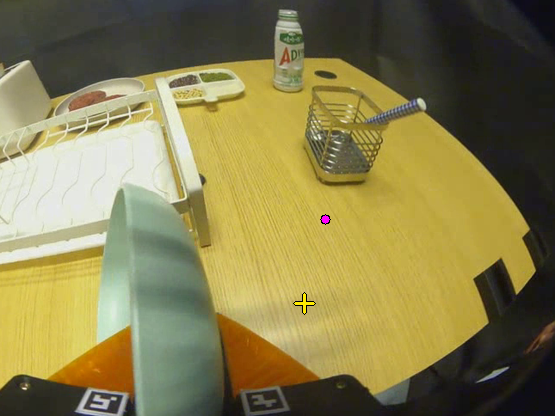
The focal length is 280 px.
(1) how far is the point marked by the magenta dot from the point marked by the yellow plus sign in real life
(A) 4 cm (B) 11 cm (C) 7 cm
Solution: (B)
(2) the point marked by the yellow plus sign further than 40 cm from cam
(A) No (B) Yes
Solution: (A)
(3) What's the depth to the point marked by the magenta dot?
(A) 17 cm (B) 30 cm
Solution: (B)
